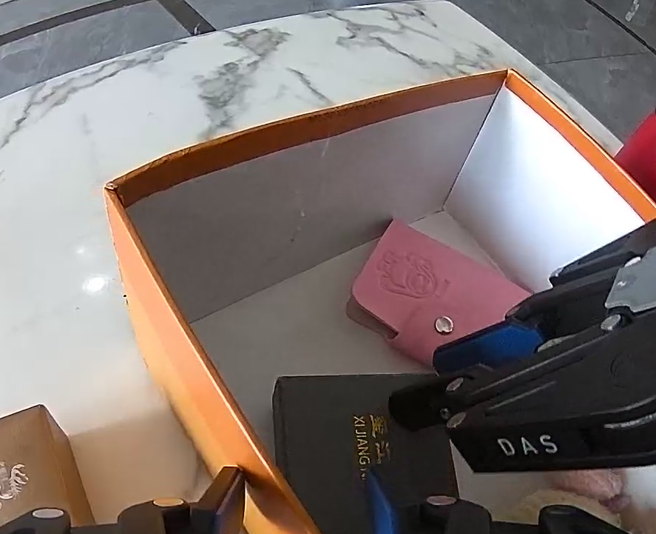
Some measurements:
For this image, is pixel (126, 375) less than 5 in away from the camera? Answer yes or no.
No
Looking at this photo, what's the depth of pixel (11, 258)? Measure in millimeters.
284 mm or so.
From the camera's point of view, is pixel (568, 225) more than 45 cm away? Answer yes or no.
No
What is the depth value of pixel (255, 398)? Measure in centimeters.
It's roughly 25.6 cm from the lens.
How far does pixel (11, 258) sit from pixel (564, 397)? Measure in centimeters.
Looks like 29.2 cm.
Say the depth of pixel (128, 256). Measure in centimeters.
Maybe 17.5 cm.
